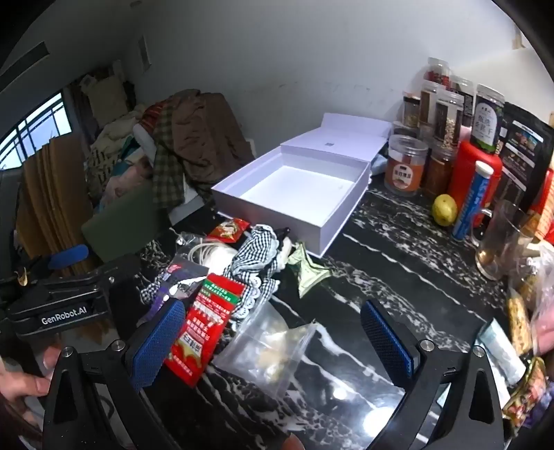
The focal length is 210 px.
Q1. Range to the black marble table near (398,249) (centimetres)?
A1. Roughly 28.9 centimetres.

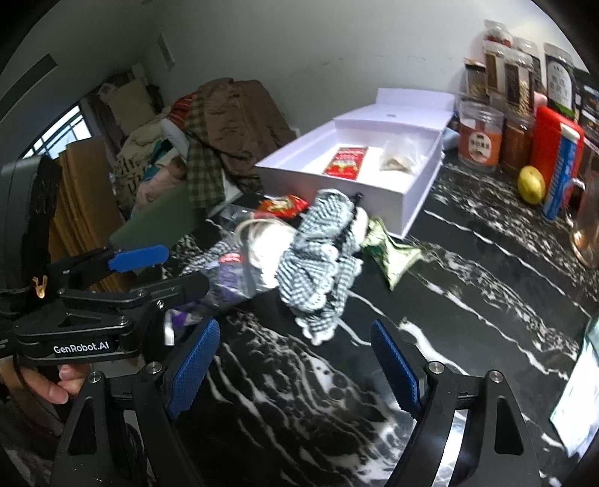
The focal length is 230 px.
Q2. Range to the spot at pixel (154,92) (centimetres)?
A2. Roughly 187.5 centimetres.

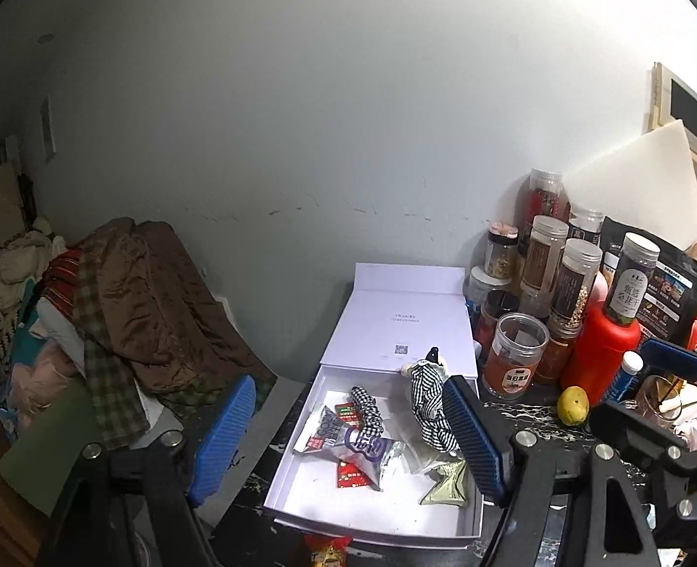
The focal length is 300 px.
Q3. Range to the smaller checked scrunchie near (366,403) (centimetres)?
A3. Roughly 37.9 centimetres.

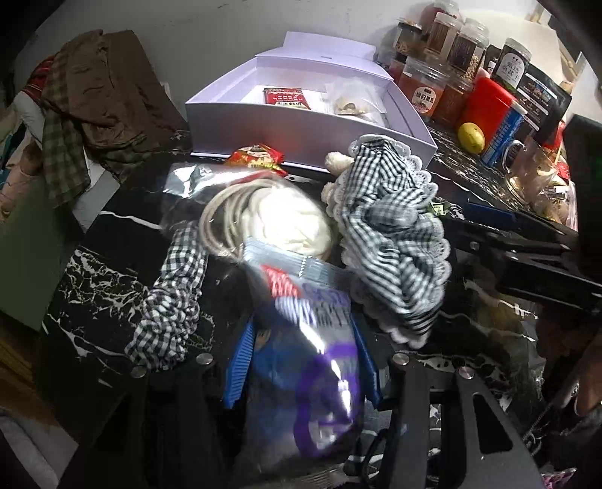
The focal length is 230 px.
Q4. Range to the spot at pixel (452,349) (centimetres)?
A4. Roughly 13.0 centimetres.

